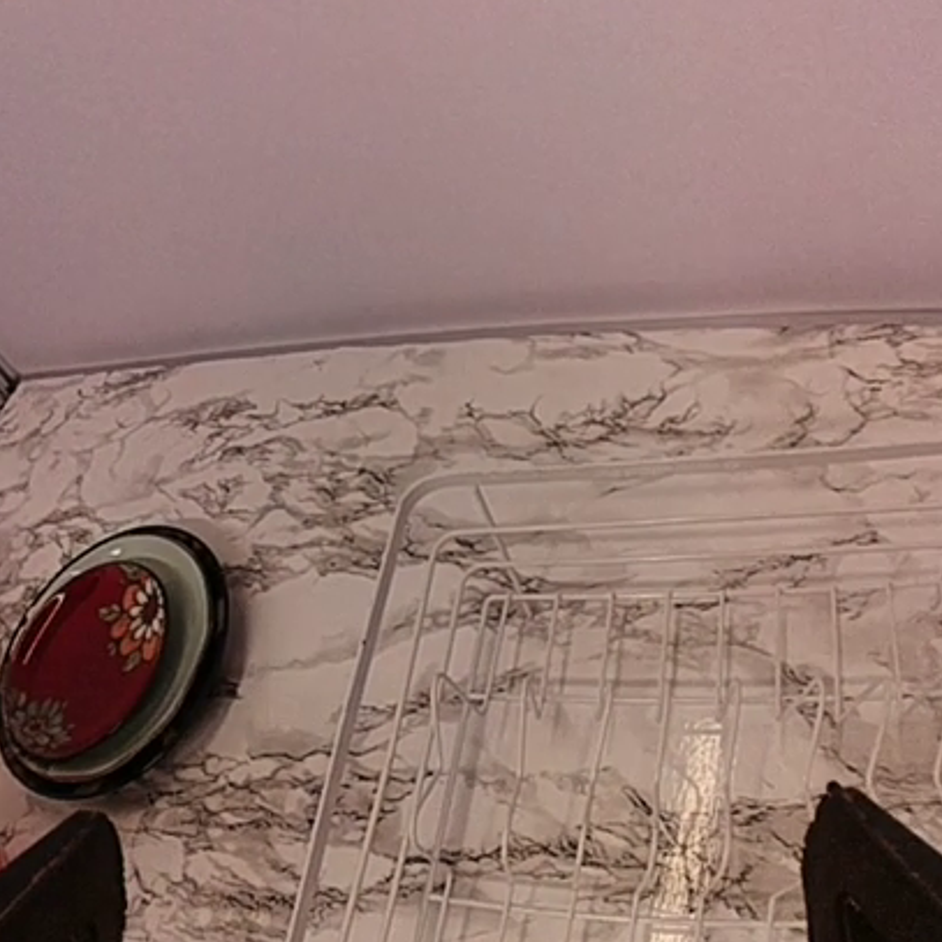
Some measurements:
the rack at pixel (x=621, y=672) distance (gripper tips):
13.5 inches
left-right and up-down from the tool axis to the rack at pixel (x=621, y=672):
right: 3.7 inches, down: 7.8 inches
